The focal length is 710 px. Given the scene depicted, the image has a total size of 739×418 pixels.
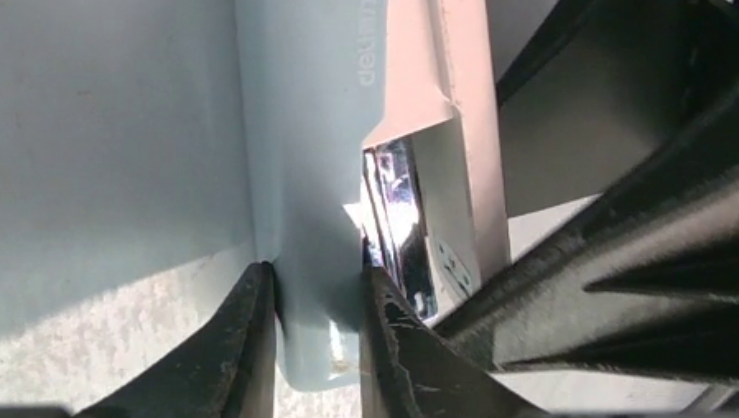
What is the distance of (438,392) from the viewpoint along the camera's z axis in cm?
8.1

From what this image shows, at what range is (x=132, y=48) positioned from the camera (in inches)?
4.79

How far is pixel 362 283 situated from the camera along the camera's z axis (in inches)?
5.15

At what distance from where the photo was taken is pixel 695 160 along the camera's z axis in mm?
124

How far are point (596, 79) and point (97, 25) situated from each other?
0.111 m

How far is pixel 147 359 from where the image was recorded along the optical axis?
152 mm

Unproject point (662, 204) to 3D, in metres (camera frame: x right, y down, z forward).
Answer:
(0.051, -0.001, 0.126)

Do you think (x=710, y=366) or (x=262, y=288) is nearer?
(x=262, y=288)

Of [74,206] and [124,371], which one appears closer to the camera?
[74,206]

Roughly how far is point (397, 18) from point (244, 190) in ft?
0.179

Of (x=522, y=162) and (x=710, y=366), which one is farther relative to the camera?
(x=522, y=162)

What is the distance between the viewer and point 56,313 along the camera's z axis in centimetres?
13.2

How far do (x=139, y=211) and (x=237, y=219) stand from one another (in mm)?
25

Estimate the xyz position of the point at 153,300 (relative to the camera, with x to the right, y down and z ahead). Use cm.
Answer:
(-4.6, 1.9, 14.7)

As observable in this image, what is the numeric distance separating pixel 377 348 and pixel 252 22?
5.7 cm

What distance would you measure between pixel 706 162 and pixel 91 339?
0.119 metres

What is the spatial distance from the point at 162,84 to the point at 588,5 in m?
0.093

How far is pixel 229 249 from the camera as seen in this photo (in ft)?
0.513

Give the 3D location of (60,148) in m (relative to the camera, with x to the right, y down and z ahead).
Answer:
(-0.054, -0.010, 0.120)

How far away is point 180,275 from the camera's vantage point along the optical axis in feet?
0.490

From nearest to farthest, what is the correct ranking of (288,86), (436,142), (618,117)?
1. (288,86)
2. (436,142)
3. (618,117)

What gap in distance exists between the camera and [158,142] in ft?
0.436

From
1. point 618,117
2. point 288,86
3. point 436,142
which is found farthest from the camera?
point 618,117
